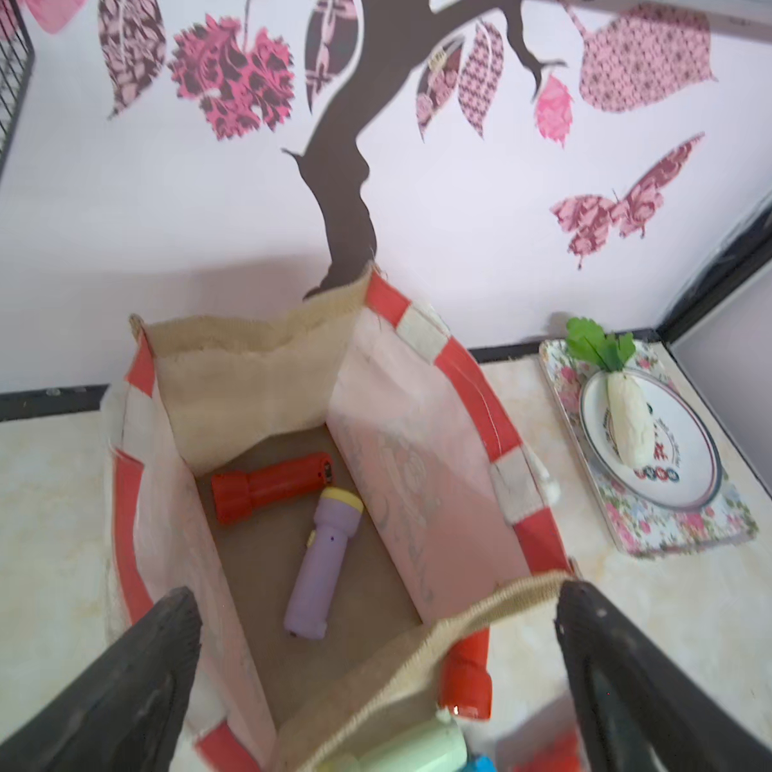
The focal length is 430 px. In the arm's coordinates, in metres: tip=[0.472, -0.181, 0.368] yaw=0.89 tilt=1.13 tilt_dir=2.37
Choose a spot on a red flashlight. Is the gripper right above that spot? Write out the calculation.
Red flashlight: at (242, 491)
Where the gripper would land: (292, 693)
Gap right in the image ~ -0.065 m
Gap up in the image ~ 0.144 m
Image right, in the arm's axes = (cos(yaw), sin(yaw)) = (cos(0.89), sin(0.89)) = (0.629, 0.777)
Image up, in the arm's axes = (-sin(yaw), cos(yaw)) = (-0.777, 0.629)
Move = gap right * image right + gap up * image up = -0.065 * (0.629, 0.777) + 0.144 * (-0.777, 0.629) = (-0.153, 0.040) m
Target = tip + move = (0.472, -0.181) + (-0.153, 0.040) = (0.319, -0.141) m
Length of the move = sqrt((-0.153)**2 + 0.040**2) = 0.158 m
Lined up (within 0.02 m)? 0.158 >= 0.02, so no
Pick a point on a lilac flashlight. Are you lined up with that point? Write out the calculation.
Lilac flashlight: at (337, 518)
Where the gripper would land: (292, 693)
Gap right in the image ~ 0.026 m
Gap up in the image ~ 0.129 m
Image right, in the arm's axes = (cos(yaw), sin(yaw)) = (cos(0.89), sin(0.89)) = (0.629, 0.777)
Image up, in the arm's axes = (-sin(yaw), cos(yaw)) = (-0.777, 0.629)
Move = gap right * image right + gap up * image up = 0.026 * (0.629, 0.777) + 0.129 * (-0.777, 0.629) = (-0.084, 0.101) m
Target = tip + move = (0.472, -0.181) + (-0.084, 0.101) = (0.388, -0.080) m
Length of the move = sqrt((-0.084)**2 + 0.101**2) = 0.131 m
Lined up (within 0.02 m)? 0.131 >= 0.02, so no
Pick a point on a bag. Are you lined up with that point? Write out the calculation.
Bag: at (363, 365)
Where the gripper would land: (292, 693)
Gap right in the image ~ 0.031 m
Gap up in the image ~ 0.226 m
Image right, in the arm's axes = (cos(yaw), sin(yaw)) = (cos(0.89), sin(0.89)) = (0.629, 0.777)
Image up, in the arm's axes = (-sin(yaw), cos(yaw)) = (-0.777, 0.629)
Move = gap right * image right + gap up * image up = 0.031 * (0.629, 0.777) + 0.226 * (-0.777, 0.629) = (-0.156, 0.166) m
Target = tip + move = (0.472, -0.181) + (-0.156, 0.166) = (0.316, -0.015) m
Length of the move = sqrt((-0.156)**2 + 0.166**2) = 0.228 m
Lined up (within 0.02 m)? 0.228 >= 0.02, so no
